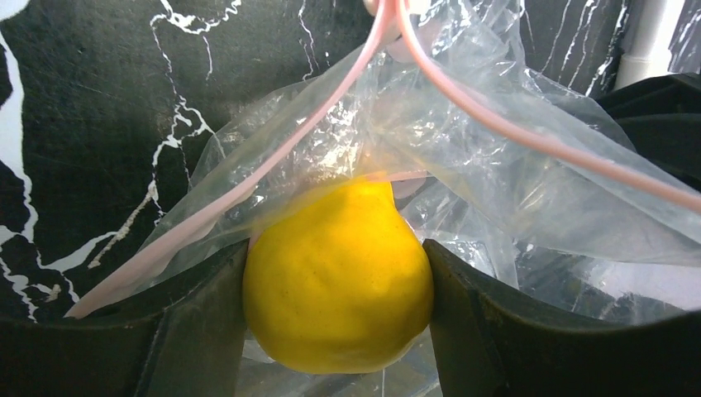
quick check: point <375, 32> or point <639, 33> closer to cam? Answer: Point <375, 32>.
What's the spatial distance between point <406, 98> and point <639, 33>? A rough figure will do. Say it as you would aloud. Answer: Twenty-seven centimetres.
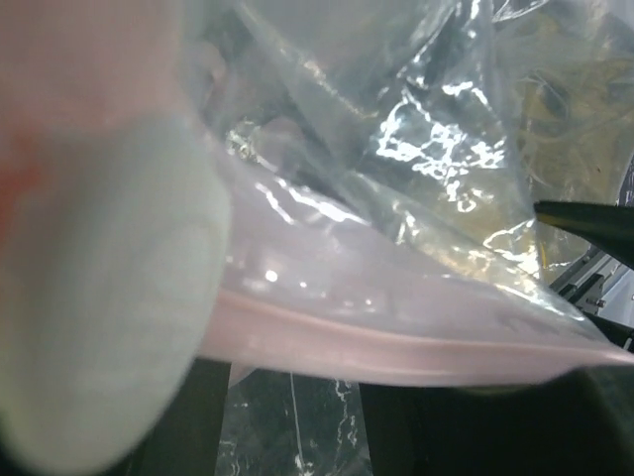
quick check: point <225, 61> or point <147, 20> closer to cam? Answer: Point <147, 20>.
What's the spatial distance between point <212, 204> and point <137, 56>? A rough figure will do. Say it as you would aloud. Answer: Six centimetres.
